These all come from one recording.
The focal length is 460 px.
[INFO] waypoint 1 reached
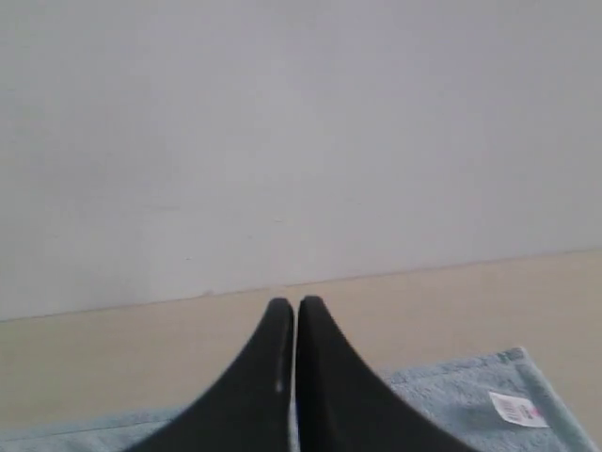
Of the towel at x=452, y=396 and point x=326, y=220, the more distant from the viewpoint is point x=326, y=220.
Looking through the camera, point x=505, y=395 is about 444 mm away.
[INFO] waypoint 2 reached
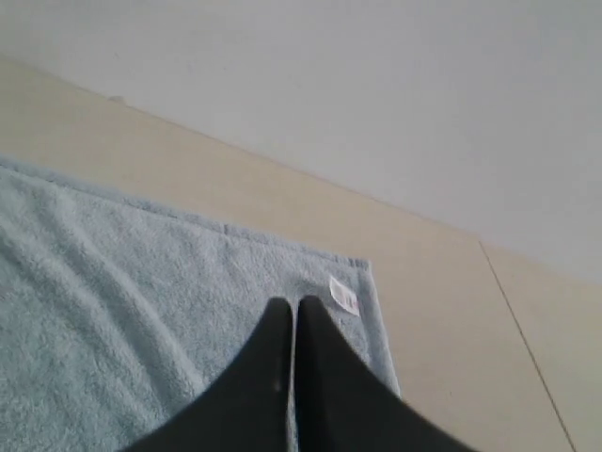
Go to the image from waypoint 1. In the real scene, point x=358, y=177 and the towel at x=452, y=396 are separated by 275 mm, point to point.
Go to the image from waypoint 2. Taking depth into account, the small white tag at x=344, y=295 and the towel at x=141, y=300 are 217 mm apart.
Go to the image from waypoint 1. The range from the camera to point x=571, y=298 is 550 mm.
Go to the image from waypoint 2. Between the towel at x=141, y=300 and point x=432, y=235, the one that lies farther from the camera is point x=432, y=235.
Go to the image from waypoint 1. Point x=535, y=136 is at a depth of 568 mm.
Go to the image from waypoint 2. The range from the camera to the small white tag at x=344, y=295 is 512 mm.
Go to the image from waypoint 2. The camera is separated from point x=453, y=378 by 466 mm.
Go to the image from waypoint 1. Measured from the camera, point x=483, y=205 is 613 mm away.
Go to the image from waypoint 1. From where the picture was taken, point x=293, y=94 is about 549 mm away.
